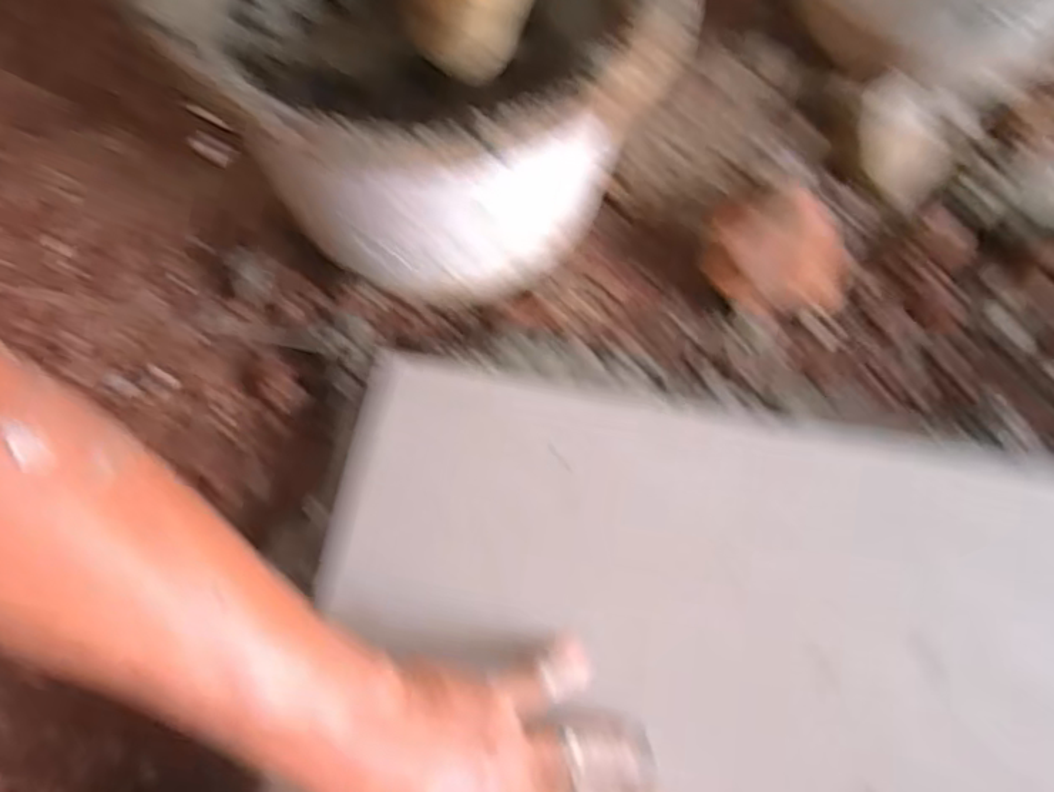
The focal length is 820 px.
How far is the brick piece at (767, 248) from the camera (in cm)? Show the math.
Edges: (699, 260), (852, 260)
Physical size ≈ 10.0 cm
Apparent size = 852 - 699 = 153 px
Distance from the camera = focal length · physical size / apparent size = 820 · 10.0 / 153 = 53.6 cm
